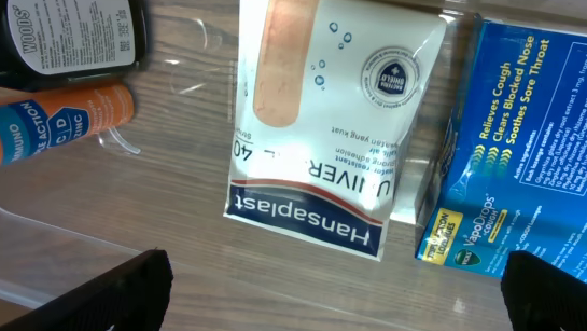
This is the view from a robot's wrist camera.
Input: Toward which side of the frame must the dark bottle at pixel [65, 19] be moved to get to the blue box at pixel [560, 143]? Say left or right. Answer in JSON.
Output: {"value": "right"}
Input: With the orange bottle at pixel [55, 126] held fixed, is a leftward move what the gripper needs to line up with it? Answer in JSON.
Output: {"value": true}
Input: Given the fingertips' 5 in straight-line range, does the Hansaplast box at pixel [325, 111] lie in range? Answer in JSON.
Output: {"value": true}
